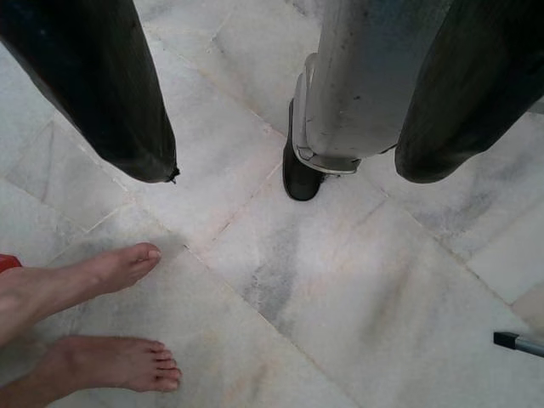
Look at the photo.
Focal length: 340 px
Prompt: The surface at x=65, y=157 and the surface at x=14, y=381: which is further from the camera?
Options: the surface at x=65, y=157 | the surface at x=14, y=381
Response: the surface at x=65, y=157

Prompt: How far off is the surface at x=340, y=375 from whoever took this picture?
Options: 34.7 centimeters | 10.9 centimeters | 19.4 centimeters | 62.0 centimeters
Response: 62.0 centimeters

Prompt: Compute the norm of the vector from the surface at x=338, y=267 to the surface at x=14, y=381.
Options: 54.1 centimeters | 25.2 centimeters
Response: 54.1 centimeters

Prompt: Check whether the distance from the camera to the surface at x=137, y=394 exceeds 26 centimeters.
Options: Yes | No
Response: Yes

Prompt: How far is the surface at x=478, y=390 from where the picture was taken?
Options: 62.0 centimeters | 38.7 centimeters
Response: 62.0 centimeters

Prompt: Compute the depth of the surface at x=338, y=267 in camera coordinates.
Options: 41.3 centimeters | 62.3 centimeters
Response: 62.3 centimeters

